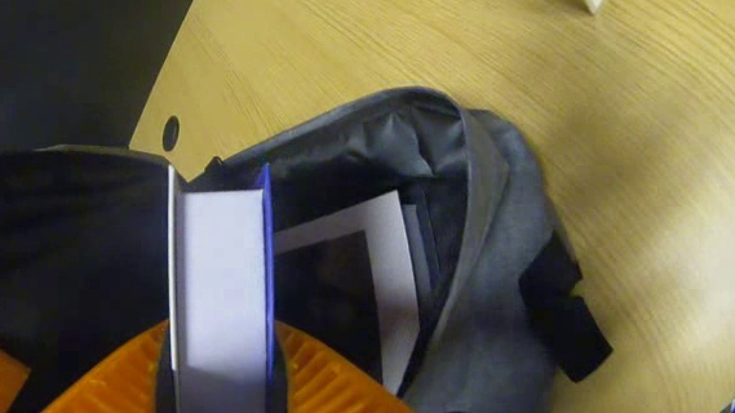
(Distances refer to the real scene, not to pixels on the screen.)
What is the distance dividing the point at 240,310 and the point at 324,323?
0.496 feet

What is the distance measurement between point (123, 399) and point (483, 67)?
26.8 cm

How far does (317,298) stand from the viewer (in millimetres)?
279

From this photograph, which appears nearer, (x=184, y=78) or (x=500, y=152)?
(x=500, y=152)

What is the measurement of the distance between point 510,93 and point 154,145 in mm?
564

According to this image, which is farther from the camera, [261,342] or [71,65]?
[71,65]

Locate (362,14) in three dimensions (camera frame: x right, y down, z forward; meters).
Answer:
(0.007, -0.178, 0.318)

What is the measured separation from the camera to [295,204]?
313 millimetres

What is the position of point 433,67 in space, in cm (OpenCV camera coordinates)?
(5.2, -10.6, 27.8)

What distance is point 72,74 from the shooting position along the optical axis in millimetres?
478

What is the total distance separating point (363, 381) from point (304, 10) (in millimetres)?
377

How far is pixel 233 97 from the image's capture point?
44.9 centimetres

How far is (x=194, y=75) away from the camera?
0.52m

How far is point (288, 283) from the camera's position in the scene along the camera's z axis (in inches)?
11.72

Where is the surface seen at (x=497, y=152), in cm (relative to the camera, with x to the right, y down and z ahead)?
(7.6, -3.1, 22.7)

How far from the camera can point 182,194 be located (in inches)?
5.25

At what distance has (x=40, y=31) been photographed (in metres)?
0.39

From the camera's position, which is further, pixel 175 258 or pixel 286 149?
pixel 286 149

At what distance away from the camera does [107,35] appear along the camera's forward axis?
46.9 centimetres

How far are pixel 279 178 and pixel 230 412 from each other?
22.7cm

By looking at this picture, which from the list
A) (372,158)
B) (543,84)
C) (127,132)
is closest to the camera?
(543,84)

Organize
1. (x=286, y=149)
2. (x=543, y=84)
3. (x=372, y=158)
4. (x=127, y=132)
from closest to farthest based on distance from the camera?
(x=543, y=84) → (x=372, y=158) → (x=286, y=149) → (x=127, y=132)

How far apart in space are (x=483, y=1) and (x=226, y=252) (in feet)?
0.80
